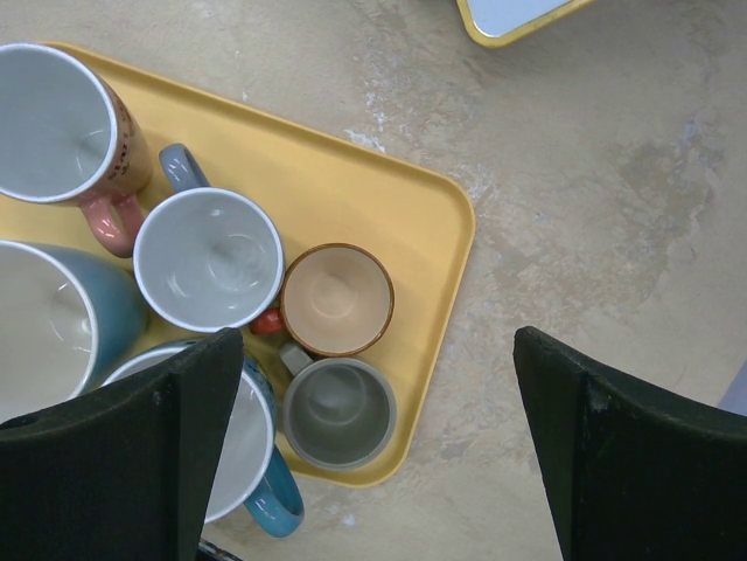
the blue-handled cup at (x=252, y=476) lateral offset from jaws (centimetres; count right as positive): -5.9
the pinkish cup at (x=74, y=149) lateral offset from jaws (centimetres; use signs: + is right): -18.0
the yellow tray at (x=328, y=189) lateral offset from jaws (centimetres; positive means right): -3.4
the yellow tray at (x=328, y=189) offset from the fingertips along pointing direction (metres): 0.163
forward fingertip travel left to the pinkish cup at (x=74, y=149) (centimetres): 14.9
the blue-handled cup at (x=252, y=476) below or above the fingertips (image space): below
